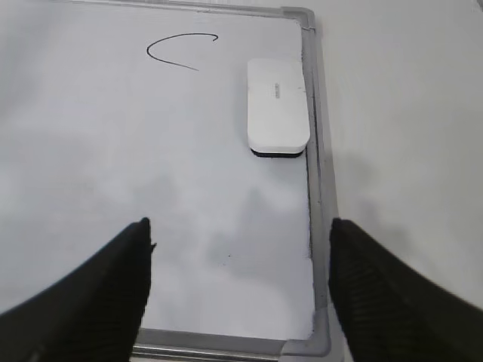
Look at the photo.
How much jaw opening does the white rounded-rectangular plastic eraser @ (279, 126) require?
Best guess: 6.0 cm.
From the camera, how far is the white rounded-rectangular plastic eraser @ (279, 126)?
Close to 36.3 cm.
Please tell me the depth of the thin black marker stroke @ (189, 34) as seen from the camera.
Somewhere near 48.9 cm.
